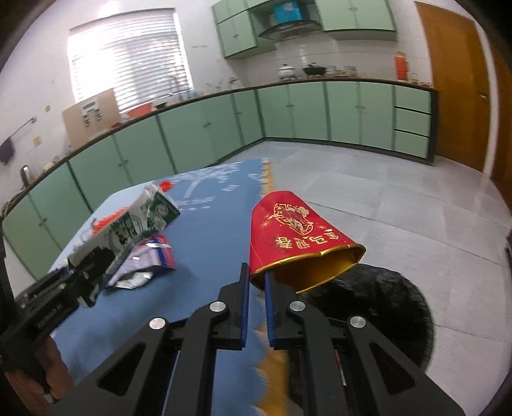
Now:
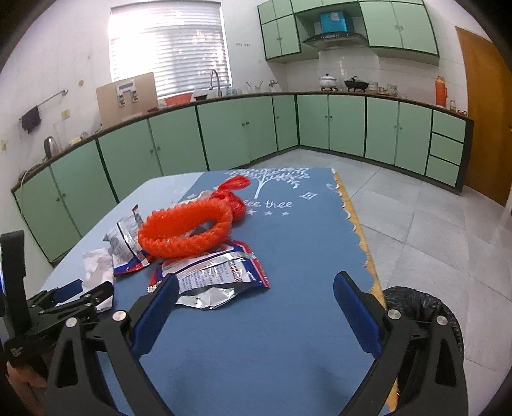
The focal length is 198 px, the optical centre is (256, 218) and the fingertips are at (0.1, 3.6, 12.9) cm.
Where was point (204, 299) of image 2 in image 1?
[132, 282]
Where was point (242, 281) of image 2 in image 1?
[155, 265]
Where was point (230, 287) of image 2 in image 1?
[149, 271]
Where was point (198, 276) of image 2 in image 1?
[128, 265]
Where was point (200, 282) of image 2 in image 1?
[129, 269]
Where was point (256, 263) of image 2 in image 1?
[169, 251]
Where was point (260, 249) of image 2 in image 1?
[178, 240]
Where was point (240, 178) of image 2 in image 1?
[165, 183]
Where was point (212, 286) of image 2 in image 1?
[137, 271]
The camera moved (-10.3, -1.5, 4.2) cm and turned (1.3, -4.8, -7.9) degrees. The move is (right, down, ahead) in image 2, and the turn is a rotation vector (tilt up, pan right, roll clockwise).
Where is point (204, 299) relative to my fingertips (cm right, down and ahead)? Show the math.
Same point in image 1: (132, 282)
Lens distortion: too large to triangulate
Estimated depth ≈ 18.3 cm
Right of the camera ≈ -5.2 cm
Down from the camera ≈ 8.2 cm
From the fingertips = (right, down, depth) − fingertips = (-5.2, 8.2, 18.3) − (0.1, 3.6, 12.9) = (-5.3, 4.6, 5.4) cm
If I closed now, would that point be between the fingertips? no
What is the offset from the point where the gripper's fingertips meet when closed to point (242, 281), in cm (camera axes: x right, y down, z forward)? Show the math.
Same point in image 1: (155, 265)
Lens distortion: too large to triangulate
Estimated depth ≈ 18.8 cm
Right of the camera ≈ -1.4 cm
Down from the camera ≈ 6.3 cm
From the fingertips = (right, down, depth) − fingertips = (-1.4, 6.3, 18.8) − (0.1, 3.6, 12.9) = (-1.5, 2.7, 5.9) cm
If I closed now, would that point be between the fingertips? no
